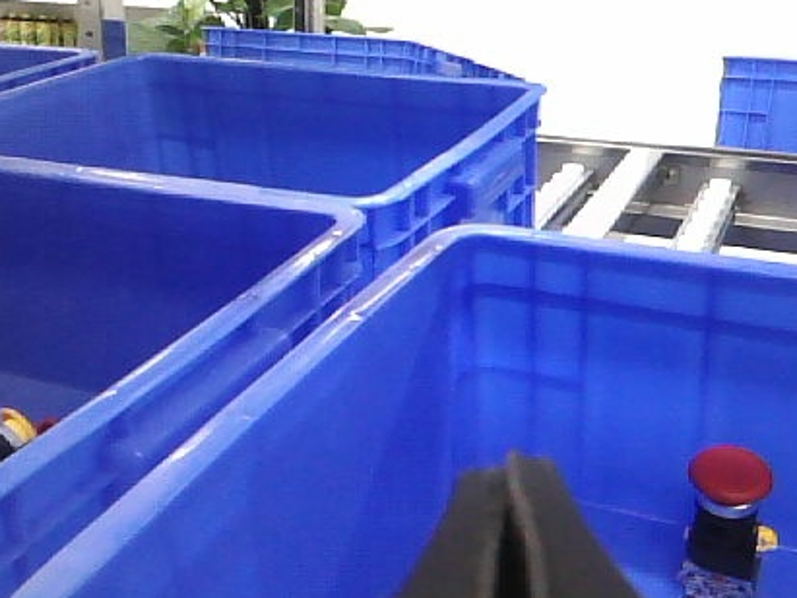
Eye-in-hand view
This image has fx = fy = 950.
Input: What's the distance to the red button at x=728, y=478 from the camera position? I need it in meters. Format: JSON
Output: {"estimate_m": 0.420}
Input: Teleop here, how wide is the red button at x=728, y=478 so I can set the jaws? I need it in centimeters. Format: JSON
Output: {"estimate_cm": 3.6}
